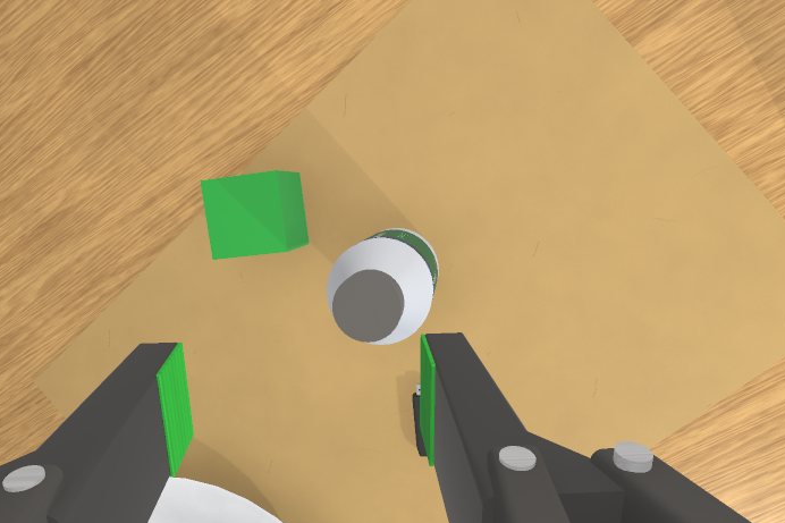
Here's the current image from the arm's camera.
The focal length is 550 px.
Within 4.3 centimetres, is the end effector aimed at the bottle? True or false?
True
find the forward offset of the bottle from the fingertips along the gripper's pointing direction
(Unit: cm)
11.3
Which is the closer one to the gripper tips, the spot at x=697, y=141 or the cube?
cube
